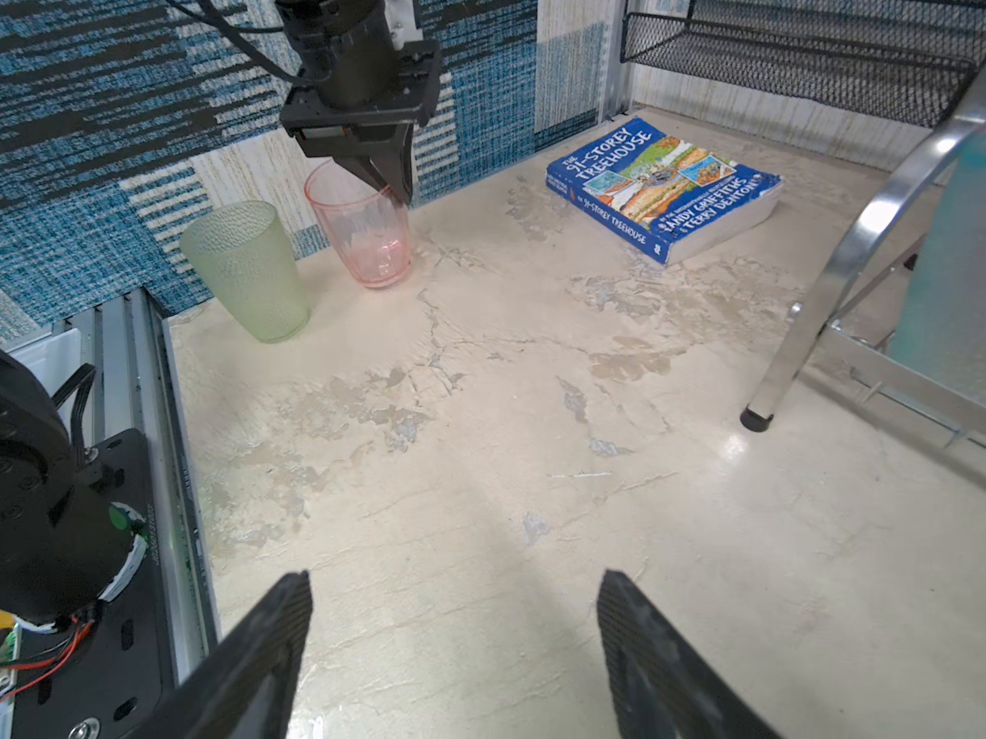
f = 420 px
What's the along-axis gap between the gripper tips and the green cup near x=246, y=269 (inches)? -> 10.1 inches
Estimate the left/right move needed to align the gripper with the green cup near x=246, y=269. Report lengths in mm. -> 156 millimeters to the left
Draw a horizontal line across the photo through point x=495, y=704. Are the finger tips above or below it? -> above
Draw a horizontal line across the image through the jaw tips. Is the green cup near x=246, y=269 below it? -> no
